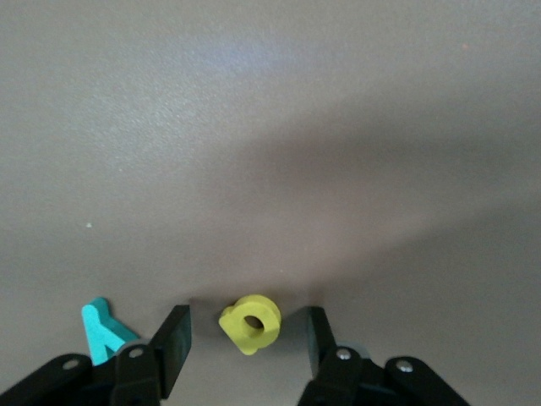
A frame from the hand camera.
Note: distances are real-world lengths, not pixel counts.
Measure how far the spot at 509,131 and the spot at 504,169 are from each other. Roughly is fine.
Roughly 15 mm.
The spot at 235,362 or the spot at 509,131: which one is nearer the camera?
The spot at 509,131.
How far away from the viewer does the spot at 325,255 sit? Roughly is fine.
Roughly 147 mm.
